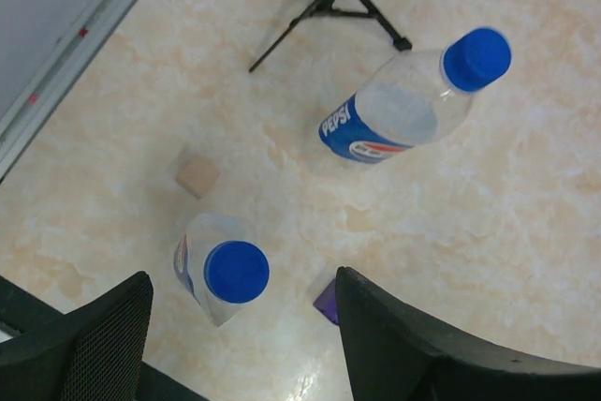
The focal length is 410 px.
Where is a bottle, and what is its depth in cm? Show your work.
Pixel: (410, 107)
Edges: (400, 55), (433, 140)
Span in the image = √((433 − 400)² + (140 − 55)²) = 91 px
Real span ≈ 6.3 cm
Depth = focal length × real span ÷ span in the image = 410 × 6.3 ÷ 91 = 28.4 cm
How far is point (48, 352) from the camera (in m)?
0.07
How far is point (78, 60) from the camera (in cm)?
41.2
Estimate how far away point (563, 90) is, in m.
0.50
